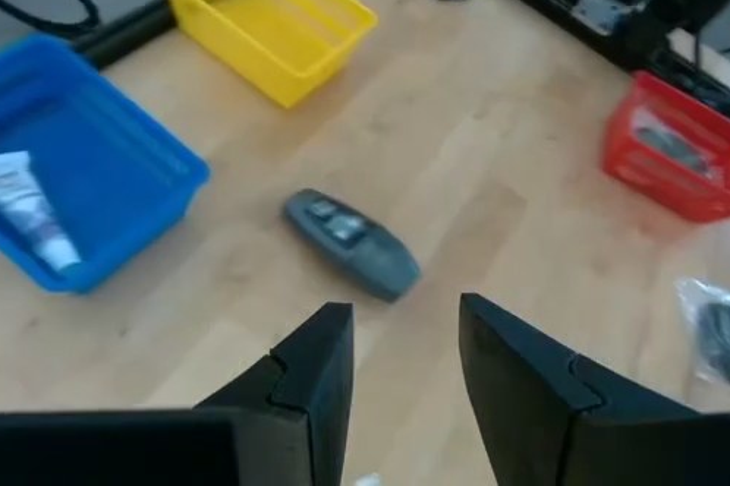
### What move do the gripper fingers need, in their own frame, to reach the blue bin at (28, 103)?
243 millimetres to the left, 25 millimetres up, 241 millimetres forward.

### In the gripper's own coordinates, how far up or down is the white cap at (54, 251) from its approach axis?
56 millimetres down.

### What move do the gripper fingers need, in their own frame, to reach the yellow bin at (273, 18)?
95 millimetres to the left, 90 millimetres up, 398 millimetres forward.

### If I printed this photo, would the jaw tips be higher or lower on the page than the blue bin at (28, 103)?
Lower.

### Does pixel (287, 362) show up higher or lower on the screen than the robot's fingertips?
Lower.

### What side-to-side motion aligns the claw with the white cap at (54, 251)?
196 millimetres to the left.

